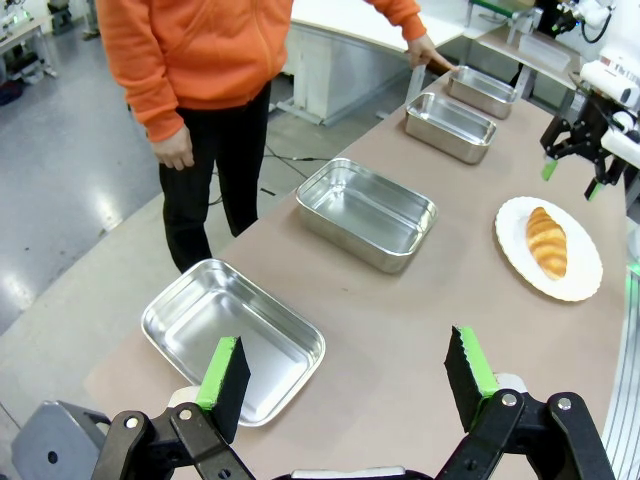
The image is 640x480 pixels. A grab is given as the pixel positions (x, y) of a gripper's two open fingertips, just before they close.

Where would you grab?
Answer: [[186, 393], [204, 374]]

